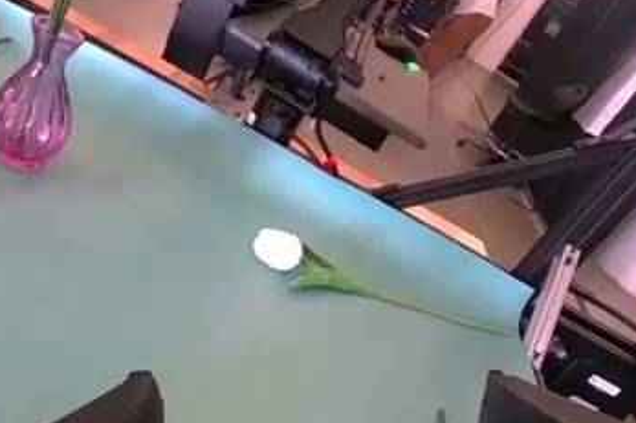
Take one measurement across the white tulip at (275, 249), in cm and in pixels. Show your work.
True span ≈ 4.6 cm
Edge pixels: (253, 242), (302, 258)
Apparent span = √((302 - 253)² + (258 - 242)²) = 52 px
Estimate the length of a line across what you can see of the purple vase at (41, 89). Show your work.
True span ≈ 11.4 cm
Edge pixels: (11, 165), (68, 26)
Apparent span = √((68 - 11)² + (165 - 26)²) = 150 px
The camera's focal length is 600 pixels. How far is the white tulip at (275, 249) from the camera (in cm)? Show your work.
Depth = focal length × true span / apparent span = 600 × 4.6 / 52 = 53.1 cm
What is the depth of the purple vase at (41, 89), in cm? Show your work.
Depth = focal length × true span / apparent span = 600 × 11.4 / 150 = 45.6 cm
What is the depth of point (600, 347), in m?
0.746
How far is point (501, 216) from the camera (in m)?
3.903
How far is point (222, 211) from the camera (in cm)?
56.2
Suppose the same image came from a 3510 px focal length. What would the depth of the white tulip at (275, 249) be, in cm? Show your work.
Depth = focal length × true span / apparent span = 3510 × 4.6 / 52 = 310.5 cm
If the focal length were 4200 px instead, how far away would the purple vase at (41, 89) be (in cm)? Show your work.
Depth = focal length × true span / apparent span = 4200 × 11.4 / 150 = 319.2 cm
